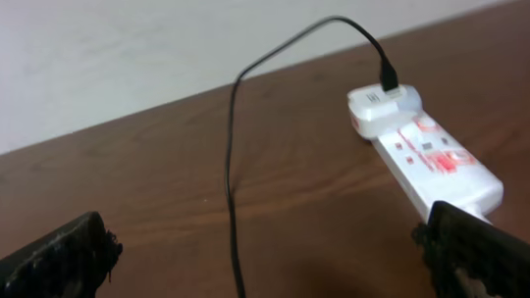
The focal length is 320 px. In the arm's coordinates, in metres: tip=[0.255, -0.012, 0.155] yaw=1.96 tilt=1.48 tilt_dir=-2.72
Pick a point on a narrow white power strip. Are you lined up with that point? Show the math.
Narrow white power strip: pixel (439, 172)
Where the gripper would land if lowered vertically: below the image
Offset right in the image: about 0.116 m
Offset up in the image: about 0.149 m
Image right, in the arm's axes = (cos(yaw), sin(yaw)) = (cos(1.96), sin(1.96)) = (-0.379, 0.925)
Image up, in the arm's axes = (-sin(yaw), cos(yaw)) = (-0.925, -0.379)
Move = offset right * image right + offset up * image up = 0.116 * (-0.379, 0.925) + 0.149 * (-0.925, -0.379) = (-0.182, 0.051) m
New position = tip + move = (0.255, -0.012) + (-0.182, 0.051) = (0.073, 0.039) m
Length of the move = sqrt((-0.182)^2 + 0.051^2) = 0.189 m
Lined up (within 0.02 m)? 0.189 >= 0.02, so no
